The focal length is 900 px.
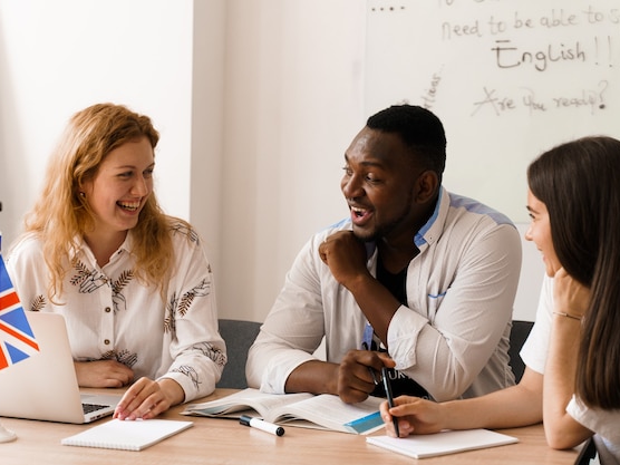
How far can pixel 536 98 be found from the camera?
11.1ft

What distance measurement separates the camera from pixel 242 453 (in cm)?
162

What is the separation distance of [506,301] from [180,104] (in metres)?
1.75

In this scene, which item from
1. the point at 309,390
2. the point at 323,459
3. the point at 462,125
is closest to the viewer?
the point at 323,459

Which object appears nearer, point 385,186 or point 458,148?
point 385,186

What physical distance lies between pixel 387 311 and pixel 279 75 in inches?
69.2

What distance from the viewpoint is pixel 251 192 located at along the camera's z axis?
3745 millimetres

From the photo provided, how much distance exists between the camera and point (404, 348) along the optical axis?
6.91 ft

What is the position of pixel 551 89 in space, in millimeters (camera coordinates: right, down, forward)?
(893, -528, 3353)

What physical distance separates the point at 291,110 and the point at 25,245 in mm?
1599

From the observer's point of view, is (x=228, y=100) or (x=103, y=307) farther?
(x=228, y=100)

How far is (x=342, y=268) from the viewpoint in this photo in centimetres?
227

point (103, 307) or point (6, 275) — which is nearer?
point (6, 275)

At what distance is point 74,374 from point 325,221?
78.4 inches

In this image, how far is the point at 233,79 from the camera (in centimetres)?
374

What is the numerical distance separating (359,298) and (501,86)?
59.6 inches

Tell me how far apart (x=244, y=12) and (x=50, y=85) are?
33.2 inches

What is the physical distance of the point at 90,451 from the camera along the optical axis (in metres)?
1.63

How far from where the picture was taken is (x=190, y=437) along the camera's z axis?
173 cm

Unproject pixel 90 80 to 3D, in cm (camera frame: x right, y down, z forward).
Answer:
(-88, -61, 360)

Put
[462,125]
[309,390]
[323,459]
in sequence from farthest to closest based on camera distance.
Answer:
[462,125] > [309,390] > [323,459]

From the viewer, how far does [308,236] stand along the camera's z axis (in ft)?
12.2

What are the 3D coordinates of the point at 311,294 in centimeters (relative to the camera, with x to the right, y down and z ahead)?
(0, 17, 242)
